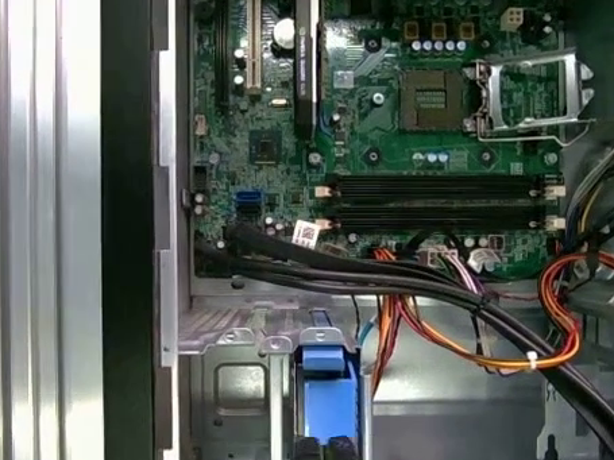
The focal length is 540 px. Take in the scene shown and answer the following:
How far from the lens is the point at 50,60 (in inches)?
14.55

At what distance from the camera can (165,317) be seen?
0.657ft

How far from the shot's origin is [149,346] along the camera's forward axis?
0.194 m

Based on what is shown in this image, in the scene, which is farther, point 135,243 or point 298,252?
point 298,252

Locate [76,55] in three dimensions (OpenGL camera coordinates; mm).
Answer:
(-161, 121, -370)

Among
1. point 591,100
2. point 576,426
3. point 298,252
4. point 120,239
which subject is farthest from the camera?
point 591,100

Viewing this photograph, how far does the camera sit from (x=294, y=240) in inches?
11.22

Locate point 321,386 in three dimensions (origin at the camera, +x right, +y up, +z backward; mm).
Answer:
(6, -63, -211)

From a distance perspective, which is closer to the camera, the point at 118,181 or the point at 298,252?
the point at 118,181

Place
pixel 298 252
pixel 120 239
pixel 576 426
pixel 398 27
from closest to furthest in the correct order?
pixel 120 239
pixel 298 252
pixel 576 426
pixel 398 27

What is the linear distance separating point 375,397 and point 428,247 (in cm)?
11.3

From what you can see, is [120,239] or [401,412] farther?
[401,412]

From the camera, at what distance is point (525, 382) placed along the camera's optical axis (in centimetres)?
37.1

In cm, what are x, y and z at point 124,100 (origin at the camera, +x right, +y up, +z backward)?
(-6.7, 4.8, -19.6)

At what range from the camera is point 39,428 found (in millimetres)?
362

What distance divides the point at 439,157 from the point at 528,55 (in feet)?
0.276

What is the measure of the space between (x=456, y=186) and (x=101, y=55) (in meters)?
0.235

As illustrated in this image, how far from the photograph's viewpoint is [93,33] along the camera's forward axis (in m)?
0.372

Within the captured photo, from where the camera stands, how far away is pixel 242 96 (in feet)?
1.159

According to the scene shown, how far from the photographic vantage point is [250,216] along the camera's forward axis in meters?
0.347

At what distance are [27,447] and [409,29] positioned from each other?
38.8 cm

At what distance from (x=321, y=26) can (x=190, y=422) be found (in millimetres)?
266

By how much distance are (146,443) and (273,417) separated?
5.1 centimetres
